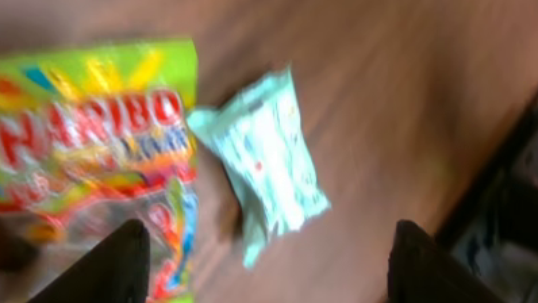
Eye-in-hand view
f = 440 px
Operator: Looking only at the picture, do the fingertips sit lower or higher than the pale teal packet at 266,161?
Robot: The fingertips are lower in the picture.
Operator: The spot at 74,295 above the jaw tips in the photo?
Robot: No.
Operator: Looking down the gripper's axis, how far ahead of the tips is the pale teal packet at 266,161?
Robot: 157 millimeters along the approach axis.
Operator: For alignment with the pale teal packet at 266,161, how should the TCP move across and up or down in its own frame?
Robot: It's 1 millimeter right and 91 millimeters down.
